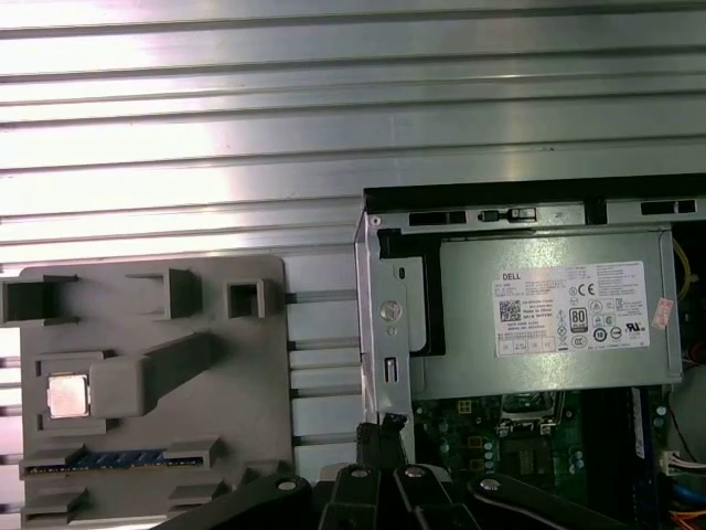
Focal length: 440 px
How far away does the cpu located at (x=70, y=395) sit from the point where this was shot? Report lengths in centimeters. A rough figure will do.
Approx. 34 cm.
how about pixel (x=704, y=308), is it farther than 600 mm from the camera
No.
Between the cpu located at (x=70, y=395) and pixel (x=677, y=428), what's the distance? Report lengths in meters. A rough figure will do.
Approx. 0.49 m.
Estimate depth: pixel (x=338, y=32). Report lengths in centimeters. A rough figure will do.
Approx. 38 cm.
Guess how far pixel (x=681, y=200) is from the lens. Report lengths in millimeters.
Approx. 208 mm.
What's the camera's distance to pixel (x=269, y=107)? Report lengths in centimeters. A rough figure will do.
Approx. 38 cm.
